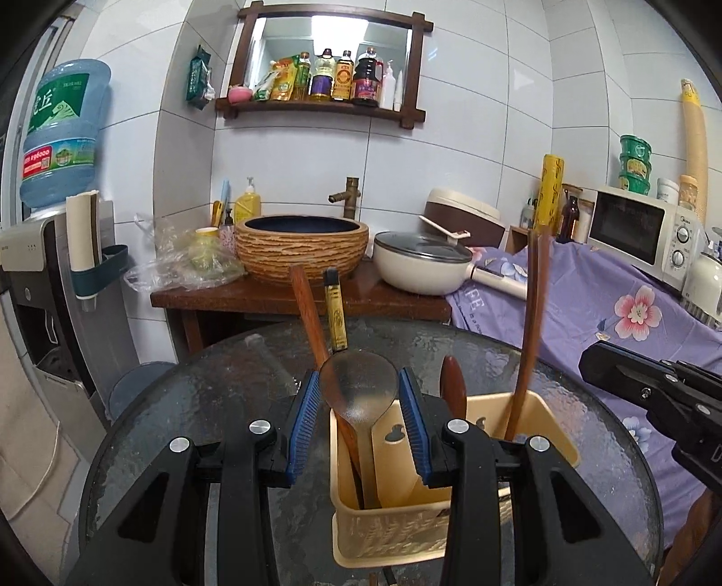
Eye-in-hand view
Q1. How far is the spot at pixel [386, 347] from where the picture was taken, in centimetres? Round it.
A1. 49 cm

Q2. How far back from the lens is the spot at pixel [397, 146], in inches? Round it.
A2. 36 in

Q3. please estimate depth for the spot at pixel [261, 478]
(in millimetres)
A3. 61 mm

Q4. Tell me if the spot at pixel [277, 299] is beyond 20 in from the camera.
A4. yes

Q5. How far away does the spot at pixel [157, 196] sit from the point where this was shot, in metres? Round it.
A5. 0.55 m

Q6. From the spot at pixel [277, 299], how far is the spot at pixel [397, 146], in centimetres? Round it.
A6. 74 cm

